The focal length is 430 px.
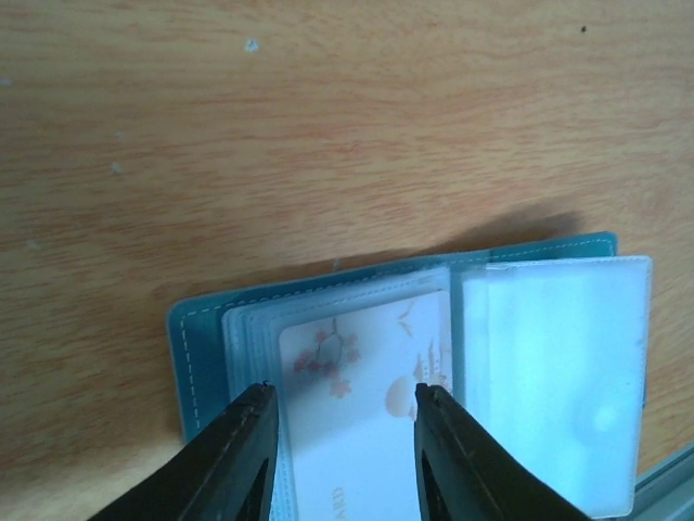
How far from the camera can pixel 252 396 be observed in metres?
0.084

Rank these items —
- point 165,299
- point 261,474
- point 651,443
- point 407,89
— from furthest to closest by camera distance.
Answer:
point 651,443 → point 407,89 → point 165,299 → point 261,474

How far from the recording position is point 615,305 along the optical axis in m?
0.137

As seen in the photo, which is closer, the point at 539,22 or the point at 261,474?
the point at 261,474

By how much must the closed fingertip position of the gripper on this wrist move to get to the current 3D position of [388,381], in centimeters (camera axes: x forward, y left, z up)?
(2.4, -1.2, -0.1)

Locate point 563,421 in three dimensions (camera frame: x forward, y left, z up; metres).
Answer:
(0.142, -0.074, -0.056)

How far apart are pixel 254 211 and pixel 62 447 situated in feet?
0.233

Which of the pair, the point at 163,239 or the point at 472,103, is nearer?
the point at 163,239

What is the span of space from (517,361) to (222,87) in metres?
0.120

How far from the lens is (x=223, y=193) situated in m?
0.106

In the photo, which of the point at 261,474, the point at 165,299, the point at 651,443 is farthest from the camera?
the point at 651,443

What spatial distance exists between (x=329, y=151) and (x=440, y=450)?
0.080 m

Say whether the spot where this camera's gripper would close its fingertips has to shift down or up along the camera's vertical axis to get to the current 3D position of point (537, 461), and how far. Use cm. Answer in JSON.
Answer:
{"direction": "down", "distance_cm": 3.6}

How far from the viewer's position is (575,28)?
0.154 metres

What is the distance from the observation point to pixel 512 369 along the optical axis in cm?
13.8

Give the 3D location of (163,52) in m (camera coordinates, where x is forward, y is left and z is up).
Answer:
(0.096, 0.041, 0.047)

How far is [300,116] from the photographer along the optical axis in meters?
0.112

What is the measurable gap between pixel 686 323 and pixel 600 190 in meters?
0.107

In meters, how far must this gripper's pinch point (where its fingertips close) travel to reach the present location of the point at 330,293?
0.030

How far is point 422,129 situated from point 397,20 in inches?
1.24

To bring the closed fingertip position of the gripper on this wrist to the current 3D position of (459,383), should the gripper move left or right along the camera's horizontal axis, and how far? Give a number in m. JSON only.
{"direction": "right", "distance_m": 0.037}

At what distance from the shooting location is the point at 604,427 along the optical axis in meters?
0.143

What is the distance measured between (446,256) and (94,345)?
100 mm

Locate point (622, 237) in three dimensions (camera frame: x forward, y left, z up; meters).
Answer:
(0.184, -0.122, 0.009)

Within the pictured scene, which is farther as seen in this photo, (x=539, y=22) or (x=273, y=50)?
(x=539, y=22)

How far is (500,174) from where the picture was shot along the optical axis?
14.7 cm

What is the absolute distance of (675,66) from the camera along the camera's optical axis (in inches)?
7.23
